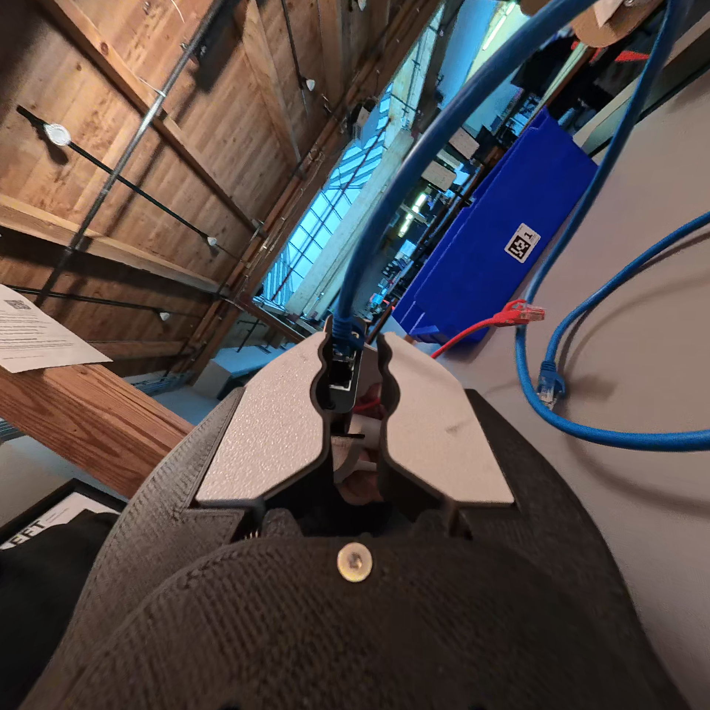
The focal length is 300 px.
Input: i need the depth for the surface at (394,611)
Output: Roughly 4.5cm.
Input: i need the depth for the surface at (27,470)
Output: Roughly 270.3cm.
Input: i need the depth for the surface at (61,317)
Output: Roughly 305.8cm.
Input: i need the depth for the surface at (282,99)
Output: Roughly 357.0cm.
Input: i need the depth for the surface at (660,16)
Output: Roughly 132.5cm.
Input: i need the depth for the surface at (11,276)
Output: Roughly 243.1cm.
